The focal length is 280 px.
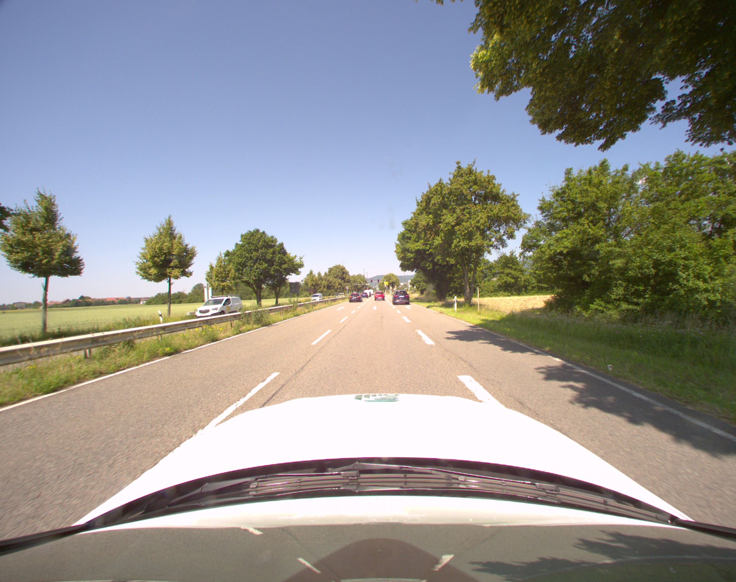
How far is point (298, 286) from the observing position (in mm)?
57823

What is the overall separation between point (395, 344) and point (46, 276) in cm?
2454

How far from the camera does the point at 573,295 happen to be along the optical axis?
19440 mm

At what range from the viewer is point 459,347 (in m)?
7.27

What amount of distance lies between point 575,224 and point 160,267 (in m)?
35.7

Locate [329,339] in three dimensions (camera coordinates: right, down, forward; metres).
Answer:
(-1.43, 1.61, 9.06)

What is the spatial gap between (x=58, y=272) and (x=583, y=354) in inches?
1094

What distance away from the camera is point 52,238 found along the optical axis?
16.9 meters

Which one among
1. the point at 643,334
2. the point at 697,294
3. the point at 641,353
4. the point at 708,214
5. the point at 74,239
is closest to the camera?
the point at 641,353

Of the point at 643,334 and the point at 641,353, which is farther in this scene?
the point at 643,334

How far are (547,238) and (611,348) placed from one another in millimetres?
15101

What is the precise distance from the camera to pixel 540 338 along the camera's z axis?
7.75 metres

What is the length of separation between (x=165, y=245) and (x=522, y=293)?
2657 inches

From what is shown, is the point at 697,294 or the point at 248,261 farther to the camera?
the point at 248,261

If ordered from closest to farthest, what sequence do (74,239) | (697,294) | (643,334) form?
(643,334), (697,294), (74,239)

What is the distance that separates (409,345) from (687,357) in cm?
562

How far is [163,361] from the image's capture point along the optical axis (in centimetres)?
650

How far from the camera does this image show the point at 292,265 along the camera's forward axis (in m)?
51.1

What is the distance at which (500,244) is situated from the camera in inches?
732

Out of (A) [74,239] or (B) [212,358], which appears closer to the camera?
(B) [212,358]

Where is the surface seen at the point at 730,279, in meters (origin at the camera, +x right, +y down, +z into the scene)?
(16.64, -0.45, 12.83)

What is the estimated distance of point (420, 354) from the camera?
21.6 ft

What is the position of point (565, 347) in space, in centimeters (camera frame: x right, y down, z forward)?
(457, 137, 656)
